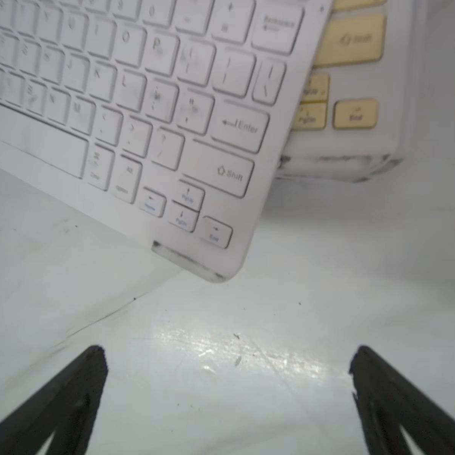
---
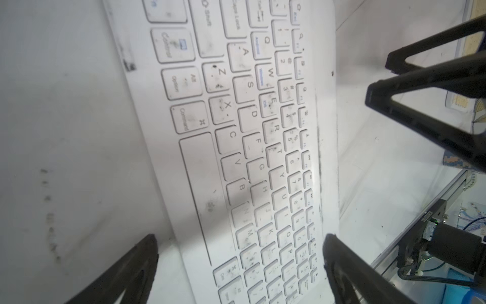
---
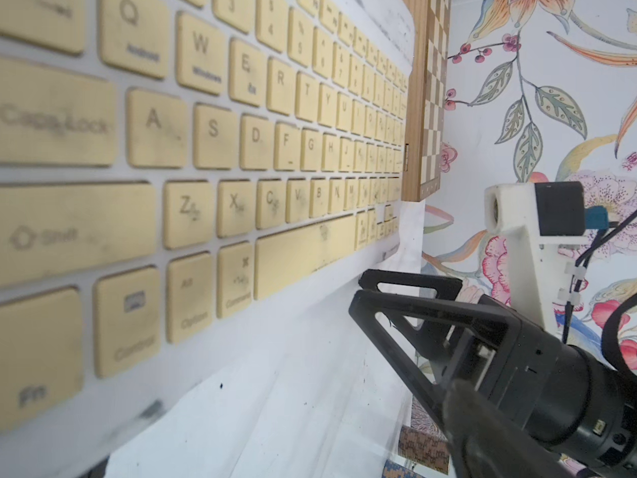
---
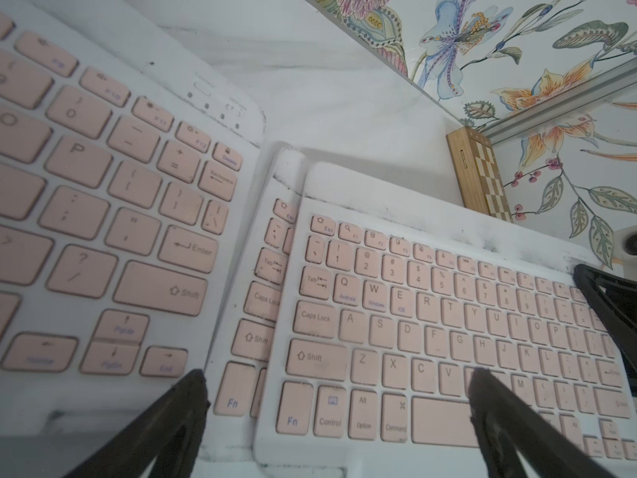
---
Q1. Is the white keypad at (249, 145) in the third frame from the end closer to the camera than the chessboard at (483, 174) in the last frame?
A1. yep

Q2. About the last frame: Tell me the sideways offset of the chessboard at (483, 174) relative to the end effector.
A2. 0.203 meters to the right

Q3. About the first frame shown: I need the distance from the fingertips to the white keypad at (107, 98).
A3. 0.122 meters

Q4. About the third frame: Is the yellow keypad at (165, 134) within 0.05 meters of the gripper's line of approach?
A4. nope

